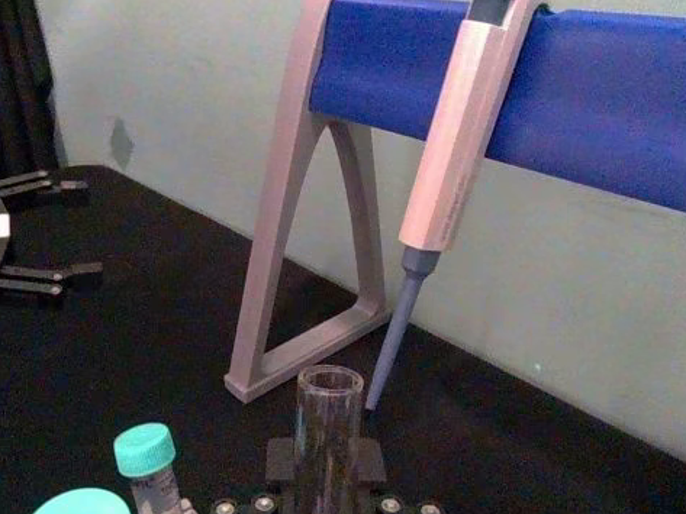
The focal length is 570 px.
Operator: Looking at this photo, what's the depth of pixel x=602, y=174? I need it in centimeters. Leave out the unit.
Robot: 24.5
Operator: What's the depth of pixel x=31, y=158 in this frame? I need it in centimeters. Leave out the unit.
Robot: 89.8
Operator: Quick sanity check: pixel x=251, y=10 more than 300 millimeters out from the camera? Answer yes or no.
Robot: Yes.
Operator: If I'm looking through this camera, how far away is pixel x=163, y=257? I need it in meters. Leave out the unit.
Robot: 0.594
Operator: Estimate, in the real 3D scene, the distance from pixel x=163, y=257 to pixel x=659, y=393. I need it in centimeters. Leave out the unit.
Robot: 45.7
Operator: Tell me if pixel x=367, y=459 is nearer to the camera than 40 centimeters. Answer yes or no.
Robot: Yes.
